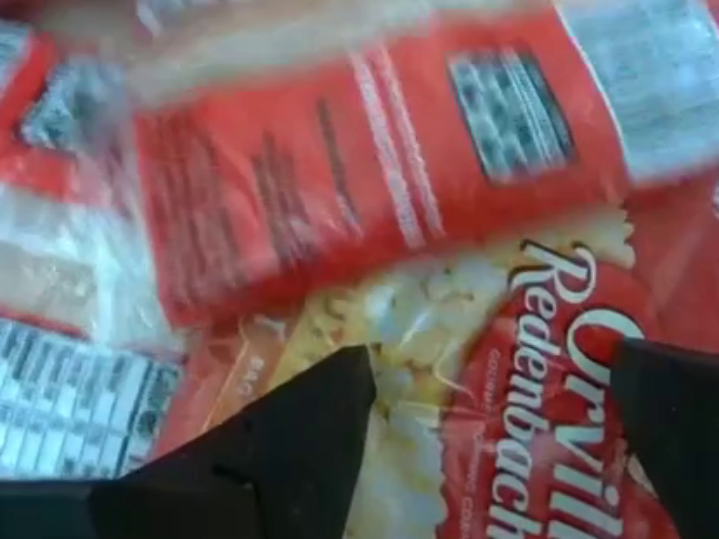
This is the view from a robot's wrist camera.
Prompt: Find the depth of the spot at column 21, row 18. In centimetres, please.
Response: About 14.5 cm.

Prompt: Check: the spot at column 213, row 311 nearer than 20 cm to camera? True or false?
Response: True.

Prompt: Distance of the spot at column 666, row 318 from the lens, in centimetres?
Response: About 9.9 cm.

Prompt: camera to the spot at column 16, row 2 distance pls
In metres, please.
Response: About 0.146 m.

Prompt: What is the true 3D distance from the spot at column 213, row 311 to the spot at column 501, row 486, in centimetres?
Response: About 6.3 cm.

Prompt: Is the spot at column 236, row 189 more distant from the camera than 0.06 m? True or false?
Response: True.

